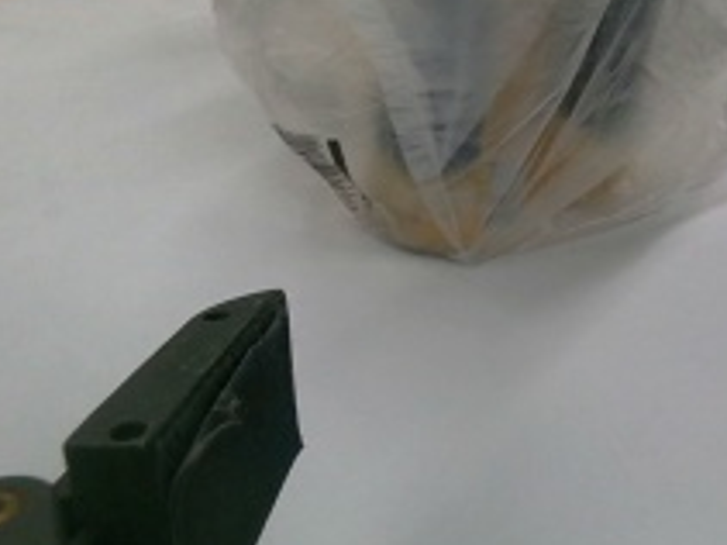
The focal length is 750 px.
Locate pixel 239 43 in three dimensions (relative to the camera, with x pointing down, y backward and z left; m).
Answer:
(-0.075, -0.254, 0.039)

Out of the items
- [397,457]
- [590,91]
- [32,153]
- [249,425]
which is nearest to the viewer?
[249,425]

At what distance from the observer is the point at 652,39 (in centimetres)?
25.0

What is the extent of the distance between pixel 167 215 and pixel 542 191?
0.13m

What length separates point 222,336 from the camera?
86mm

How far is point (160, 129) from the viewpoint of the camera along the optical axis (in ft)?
1.03

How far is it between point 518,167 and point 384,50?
0.06m

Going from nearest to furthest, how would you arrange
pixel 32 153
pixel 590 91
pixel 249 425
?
pixel 249 425
pixel 590 91
pixel 32 153

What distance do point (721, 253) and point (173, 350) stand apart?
0.804 feet

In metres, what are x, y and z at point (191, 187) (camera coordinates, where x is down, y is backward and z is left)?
(-0.031, -0.286, 0.061)

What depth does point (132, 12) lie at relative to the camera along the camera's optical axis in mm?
394

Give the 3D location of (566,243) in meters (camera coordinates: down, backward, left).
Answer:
(-0.011, -0.272, -0.076)

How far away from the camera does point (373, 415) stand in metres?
0.21

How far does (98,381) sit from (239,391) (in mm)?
148

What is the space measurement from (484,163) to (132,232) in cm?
11.9

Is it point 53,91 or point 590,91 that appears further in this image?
point 53,91

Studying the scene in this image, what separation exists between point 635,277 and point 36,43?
282 millimetres

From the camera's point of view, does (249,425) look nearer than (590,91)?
Yes

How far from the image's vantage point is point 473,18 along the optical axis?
0.21m

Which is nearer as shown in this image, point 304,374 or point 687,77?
point 304,374

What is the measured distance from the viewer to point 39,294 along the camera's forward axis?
0.24m

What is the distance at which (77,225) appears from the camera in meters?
0.27

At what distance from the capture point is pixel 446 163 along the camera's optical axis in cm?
24.0
